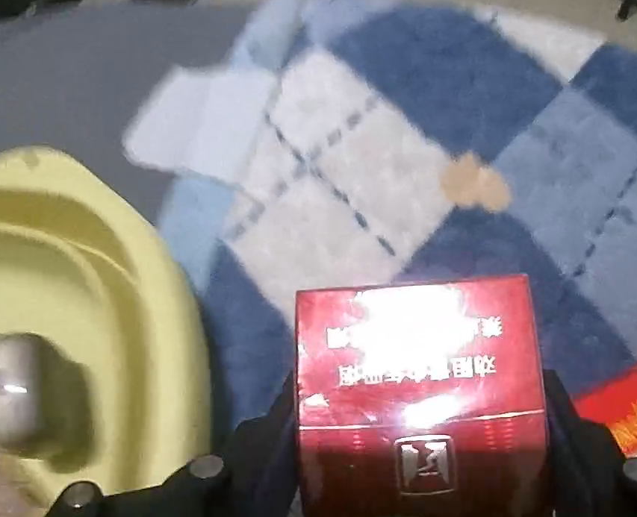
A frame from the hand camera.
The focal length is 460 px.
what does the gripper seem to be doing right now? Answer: it seems to be holding a shiny box, probably to pick it up or move it somewhere.
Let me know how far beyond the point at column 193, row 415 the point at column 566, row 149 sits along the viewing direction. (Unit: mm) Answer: 71 mm
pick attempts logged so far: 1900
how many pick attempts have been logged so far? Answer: 1900 pick attempts have been logged so far.
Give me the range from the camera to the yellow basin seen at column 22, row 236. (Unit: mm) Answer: 188 mm
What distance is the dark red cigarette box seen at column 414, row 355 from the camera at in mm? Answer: 102 mm
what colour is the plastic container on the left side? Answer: it's a pale yellow.
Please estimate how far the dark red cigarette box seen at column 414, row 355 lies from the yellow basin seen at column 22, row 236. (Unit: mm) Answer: 190 mm
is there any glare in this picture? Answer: yes, there's bright glare on the shiny front of the box in the gripper.
